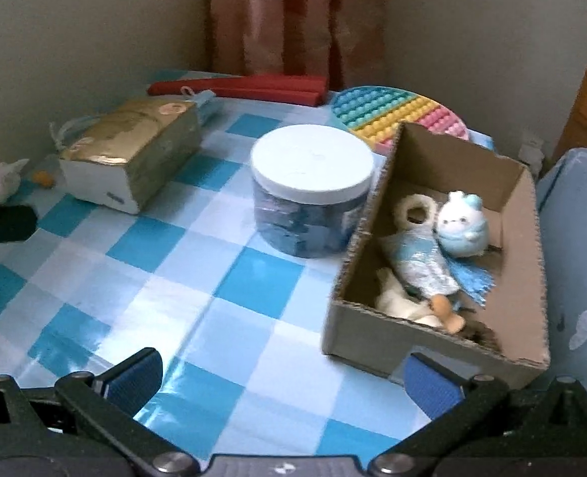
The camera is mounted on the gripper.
Along the camera's viewing axis, the open cardboard box @ <378, 339> is 19.8 centimeters out.
From the viewpoint of this photo, the pale plush @ <394, 299> is 23.4 centimeters away.
The depth of the small white rabbit toy @ <2, 179> is 32.1 centimeters.
